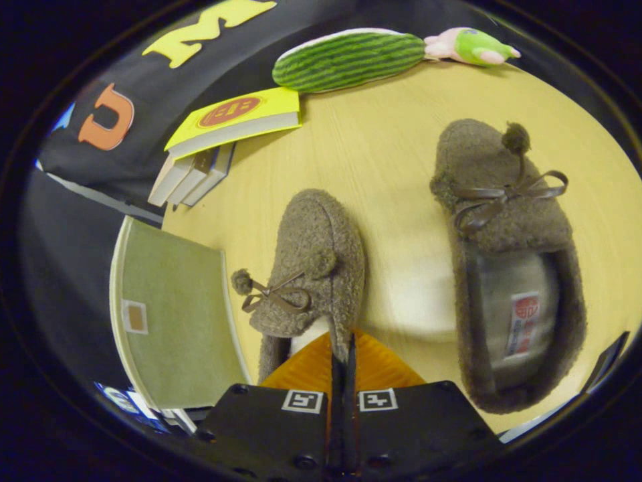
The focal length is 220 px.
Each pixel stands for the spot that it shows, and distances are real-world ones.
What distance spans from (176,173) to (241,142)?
0.18 metres

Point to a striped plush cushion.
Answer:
(348,59)

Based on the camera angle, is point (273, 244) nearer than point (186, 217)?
Yes

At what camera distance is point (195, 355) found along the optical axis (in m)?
0.19

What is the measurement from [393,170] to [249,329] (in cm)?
27.2

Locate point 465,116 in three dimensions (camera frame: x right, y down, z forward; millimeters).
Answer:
(168, -174, 169)

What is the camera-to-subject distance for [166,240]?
0.729 feet

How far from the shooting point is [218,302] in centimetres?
26.2

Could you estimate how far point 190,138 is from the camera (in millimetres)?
300

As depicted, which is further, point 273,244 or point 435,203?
point 273,244

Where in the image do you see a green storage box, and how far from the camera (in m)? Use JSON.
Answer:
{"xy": [174, 314], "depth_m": 0.195}

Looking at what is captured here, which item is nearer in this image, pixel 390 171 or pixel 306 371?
pixel 306 371

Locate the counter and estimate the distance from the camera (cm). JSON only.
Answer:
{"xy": [374, 140], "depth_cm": 22.6}

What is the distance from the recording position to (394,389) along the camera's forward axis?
58mm

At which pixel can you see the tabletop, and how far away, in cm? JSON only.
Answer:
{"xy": [388, 174], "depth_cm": 19.9}

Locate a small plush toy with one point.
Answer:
(471,47)

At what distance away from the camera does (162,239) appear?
218 millimetres

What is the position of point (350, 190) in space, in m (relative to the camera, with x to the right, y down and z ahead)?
(0.030, -0.060, 0.217)

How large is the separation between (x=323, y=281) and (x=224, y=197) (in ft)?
1.08

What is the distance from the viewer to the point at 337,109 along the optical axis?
298 millimetres

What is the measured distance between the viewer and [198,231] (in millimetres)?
393

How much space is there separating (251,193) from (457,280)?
0.30 m
